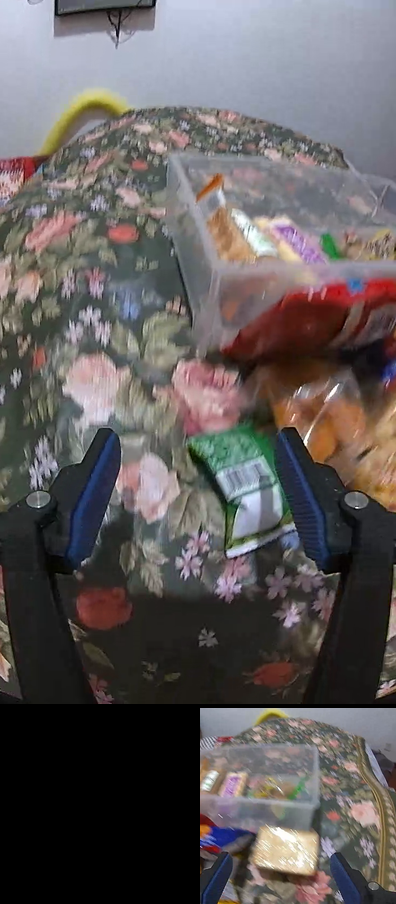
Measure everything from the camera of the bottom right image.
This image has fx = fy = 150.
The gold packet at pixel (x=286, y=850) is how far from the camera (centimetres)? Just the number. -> 17.3
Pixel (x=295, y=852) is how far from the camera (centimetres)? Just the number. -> 17.1
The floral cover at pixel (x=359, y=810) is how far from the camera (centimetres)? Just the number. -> 24.0
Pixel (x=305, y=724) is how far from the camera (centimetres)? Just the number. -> 66.6
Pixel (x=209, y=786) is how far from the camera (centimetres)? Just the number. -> 24.3
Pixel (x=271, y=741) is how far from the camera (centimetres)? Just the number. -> 56.1
